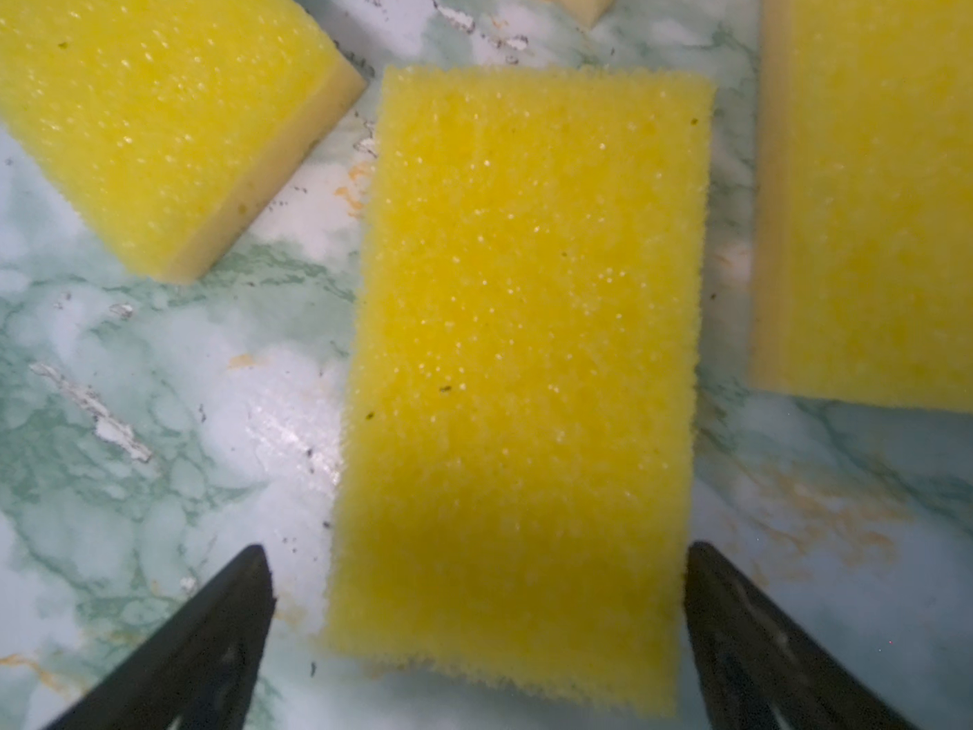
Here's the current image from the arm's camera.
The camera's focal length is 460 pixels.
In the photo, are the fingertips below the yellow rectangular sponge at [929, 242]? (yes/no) Yes.
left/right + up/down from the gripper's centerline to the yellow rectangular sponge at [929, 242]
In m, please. 0.090 m right and 0.058 m up, then it's aligned.
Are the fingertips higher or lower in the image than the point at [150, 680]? The fingertips are higher in the image.
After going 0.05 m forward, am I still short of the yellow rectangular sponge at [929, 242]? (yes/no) no
